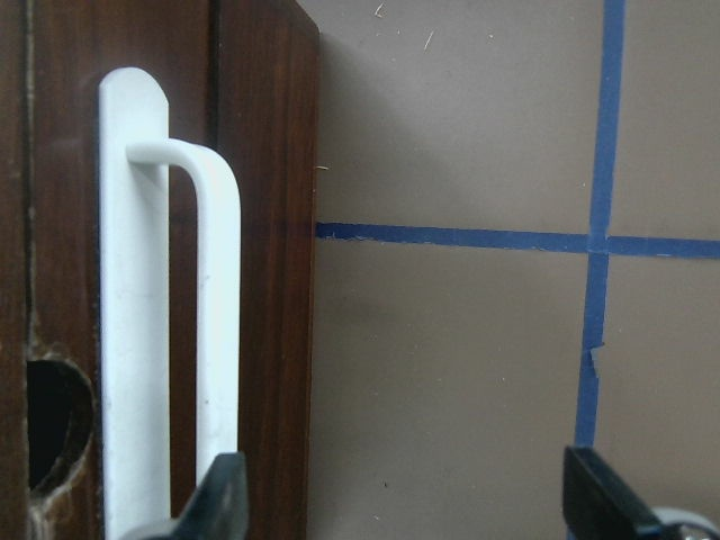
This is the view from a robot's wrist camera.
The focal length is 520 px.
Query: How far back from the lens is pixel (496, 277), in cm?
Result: 28.6 cm or so.
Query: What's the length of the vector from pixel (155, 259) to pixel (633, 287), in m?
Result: 0.227 m
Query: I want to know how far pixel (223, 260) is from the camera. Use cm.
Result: About 15.3 cm.
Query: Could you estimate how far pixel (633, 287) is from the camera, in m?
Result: Around 0.266 m.
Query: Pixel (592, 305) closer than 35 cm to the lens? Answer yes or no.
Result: yes
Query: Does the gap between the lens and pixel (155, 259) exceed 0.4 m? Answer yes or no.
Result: no
